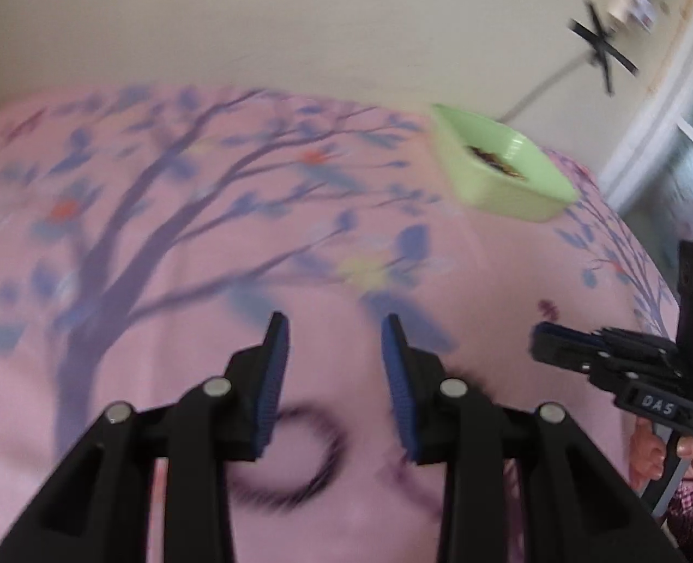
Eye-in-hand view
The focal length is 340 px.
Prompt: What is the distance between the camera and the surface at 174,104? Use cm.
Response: 30.6 cm

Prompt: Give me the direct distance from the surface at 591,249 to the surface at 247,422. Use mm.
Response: 466 mm

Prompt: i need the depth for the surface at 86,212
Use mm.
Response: 190 mm

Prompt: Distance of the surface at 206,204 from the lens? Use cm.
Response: 23.0 cm

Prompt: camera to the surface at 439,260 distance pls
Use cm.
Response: 26.2 cm

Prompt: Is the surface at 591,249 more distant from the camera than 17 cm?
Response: Yes

